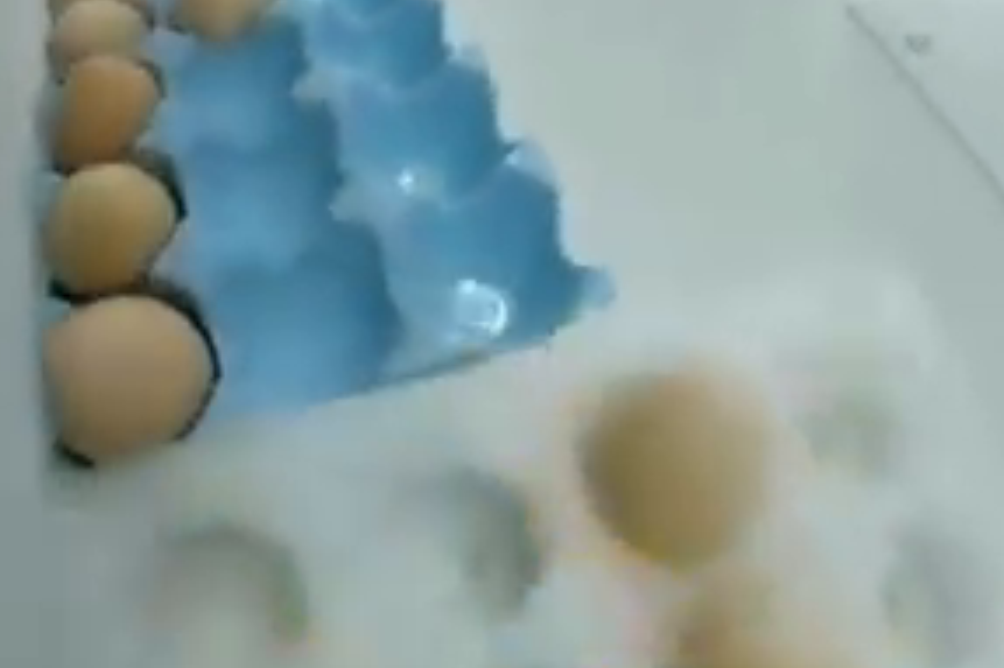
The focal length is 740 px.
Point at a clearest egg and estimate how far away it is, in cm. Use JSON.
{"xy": [683, 456], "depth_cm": 14.2}
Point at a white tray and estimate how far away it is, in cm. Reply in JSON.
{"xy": [911, 589], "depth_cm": 15.2}
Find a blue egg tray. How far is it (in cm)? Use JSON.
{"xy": [386, 201], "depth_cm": 18.2}
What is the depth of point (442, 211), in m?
0.194
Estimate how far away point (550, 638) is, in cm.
13.8
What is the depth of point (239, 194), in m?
0.189
